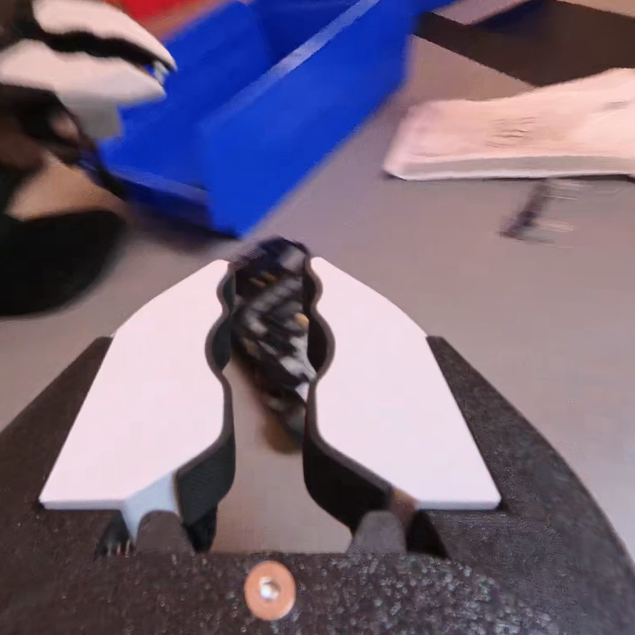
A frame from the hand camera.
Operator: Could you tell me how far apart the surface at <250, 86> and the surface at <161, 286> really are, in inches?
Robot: 12.6 in
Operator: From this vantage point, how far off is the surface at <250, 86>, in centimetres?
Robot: 50.5 cm
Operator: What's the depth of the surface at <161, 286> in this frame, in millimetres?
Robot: 324 mm
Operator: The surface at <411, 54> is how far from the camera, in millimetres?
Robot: 482 mm
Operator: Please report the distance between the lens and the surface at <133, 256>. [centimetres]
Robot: 35.5 cm
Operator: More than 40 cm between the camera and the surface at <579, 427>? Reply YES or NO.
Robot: NO
